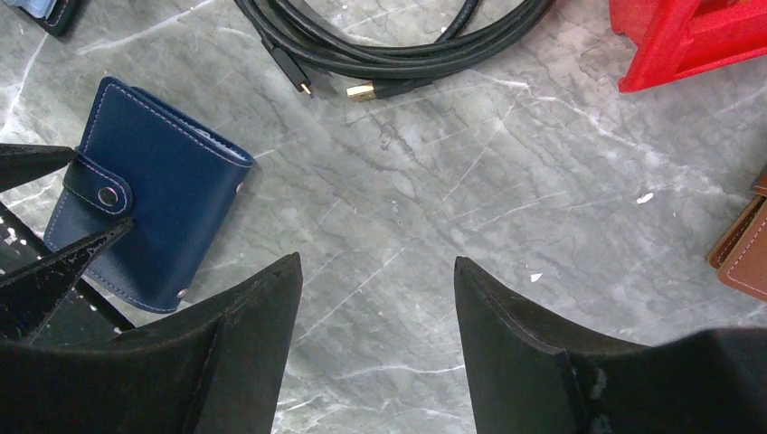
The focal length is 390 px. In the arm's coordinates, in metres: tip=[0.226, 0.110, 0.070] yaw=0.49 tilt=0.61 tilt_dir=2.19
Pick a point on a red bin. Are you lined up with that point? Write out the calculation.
Red bin: pixel (696, 36)
Going straight down, the gripper lands at: (391, 218)
Offset right in the image ≈ 0.110 m
Offset up in the image ≈ 0.081 m
Image right, in the arm's axes = (cos(yaw), sin(yaw)) = (cos(0.49), sin(0.49)) = (0.882, 0.471)
Image up, in the arm's axes = (-sin(yaw), cos(yaw)) = (-0.471, 0.882)
Move = offset right × image right + offset up × image up = 0.110 × (0.882, 0.471) + 0.081 × (-0.471, 0.882) = (0.059, 0.123) m
Goal = tip + move = (0.226, 0.110) + (0.059, 0.123) = (0.285, 0.233) m
Distance to move = √(0.059² + 0.123²) = 0.136 m
Lined up (within 0.02 m)? 0.136 ≥ 0.02, so no
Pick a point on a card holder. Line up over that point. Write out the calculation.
Card holder: pixel (172, 190)
Going straight down, the gripper lands at: (391, 218)
Offset right in the image ≈ -0.107 m
Offset up in the image ≈ 0.018 m
Image right, in the arm's axes = (cos(yaw), sin(yaw)) = (cos(0.49), sin(0.49)) = (0.882, 0.471)
Image up, in the arm's axes = (-sin(yaw), cos(yaw)) = (-0.471, 0.882)
Move = offset right × image right + offset up × image up = -0.107 × (0.882, 0.471) + 0.018 × (-0.471, 0.882) = (-0.103, -0.035) m
Goal = tip + move = (0.226, 0.110) + (-0.103, -0.035) = (0.123, 0.075) m
Distance to move = √((-0.103)² + (-0.035)²) = 0.109 m
Lined up before moving (within 0.02 m)? 0.109 ≥ 0.02, so no
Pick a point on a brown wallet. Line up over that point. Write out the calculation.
Brown wallet: pixel (746, 253)
Going straight down, the gripper lands at: (391, 218)
Offset right in the image ≈ 0.168 m
Offset up in the image ≈ -0.009 m
Image right, in the arm's axes = (cos(yaw), sin(yaw)) = (cos(0.49), sin(0.49)) = (0.882, 0.471)
Image up, in the arm's axes = (-sin(yaw), cos(yaw)) = (-0.471, 0.882)
Move = offset right × image right + offset up × image up = 0.168 × (0.882, 0.471) + (-0.009) × (-0.471, 0.882) = (0.152, 0.071) m
Goal = tip + move = (0.226, 0.110) + (0.152, 0.071) = (0.378, 0.181) m
Distance to move = √(0.152² + 0.071²) = 0.168 m
Lined up before moving (within 0.02 m)? 0.168 ≥ 0.02, so no
